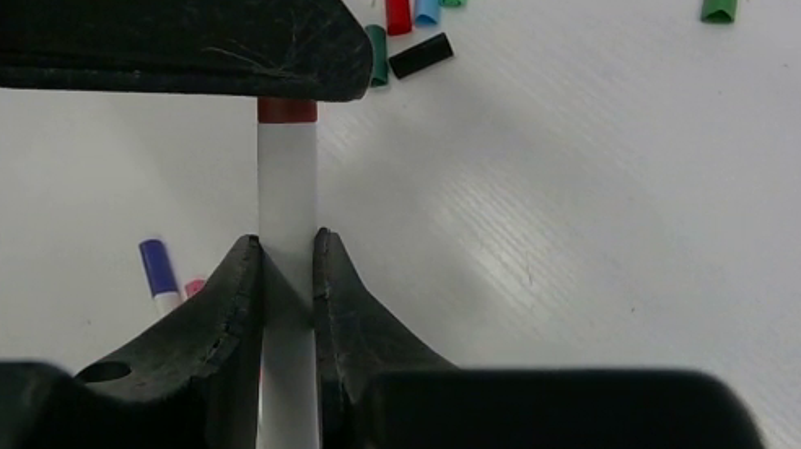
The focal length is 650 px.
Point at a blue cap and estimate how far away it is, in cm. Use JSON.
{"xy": [160, 275], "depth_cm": 32.1}
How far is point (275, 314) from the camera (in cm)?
13.8
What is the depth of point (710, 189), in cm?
25.4
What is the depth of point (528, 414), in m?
0.03
